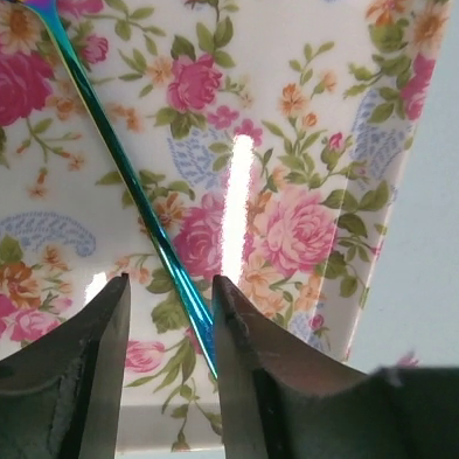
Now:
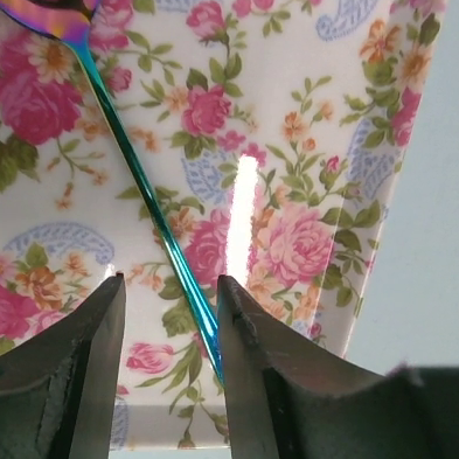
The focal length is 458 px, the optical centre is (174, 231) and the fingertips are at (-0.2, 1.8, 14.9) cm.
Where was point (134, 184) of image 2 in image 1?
[115, 168]
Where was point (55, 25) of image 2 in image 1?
out of view
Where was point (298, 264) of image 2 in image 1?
[298, 252]
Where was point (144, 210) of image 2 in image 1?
[127, 197]
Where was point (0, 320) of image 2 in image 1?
out of view
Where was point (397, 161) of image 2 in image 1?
[408, 137]
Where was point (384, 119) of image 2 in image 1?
[393, 90]
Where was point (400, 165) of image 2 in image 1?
[410, 141]
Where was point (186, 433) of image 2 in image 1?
[180, 435]
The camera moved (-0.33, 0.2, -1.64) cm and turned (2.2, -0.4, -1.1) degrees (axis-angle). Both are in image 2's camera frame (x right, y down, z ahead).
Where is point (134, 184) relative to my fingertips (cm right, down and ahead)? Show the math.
Same point in image 1: (115, 168)
Lens distortion: small
Without the rotation = (115, 168) rotated by (-2.2, 0.4, 1.1) degrees = (120, 185)
Shift in x = 120 - 134 = -14 px
Pixels from centre = 120 - 174 = -54 px
Depth = (focal length * move right - pixels from centre * move ahead) / shift = (458 * (-0.33) - (-54) * (-1.64)) / (-14) = (-151.14 - 88.56) / (-14) = -239.7 / (-14) = 17.1 cm
Right of the camera = (x - centre x) * depth / focal length = (134 - 174) * 17.1 / 458 = -1.5 cm
Down from the camera = (y - centre y) * depth / focal length = (184 - 231) * 17.1 / 458 = -1.8 cm
From the fingertips = (right, down, depth) - fingertips = (-1.5, -1.8, 17.1) - (-0.2, 1.8, 14.9) = (-1.3, -3.6, 2.2) cm
Between the fingers? no
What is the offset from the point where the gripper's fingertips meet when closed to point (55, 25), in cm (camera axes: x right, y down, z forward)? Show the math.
Same point in image 1: out of view, so can't triangulate
Depth ≈ 13.7 cm
Right of the camera = (x - centre x) * depth / focal length = (55 - 174) * 13.7 / 458 = -3.6 cm
Down from the camera = (y - centre y) * depth / focal length = (25 - 231) * 13.7 / 458 = -6.2 cm
From the fingertips = (right, down, depth) - fingertips = (-3.6, -6.2, 13.7) - (-0.2, 1.8, 14.9) = (-3.4, -8.0, -1.2) cm
Between the fingers? no
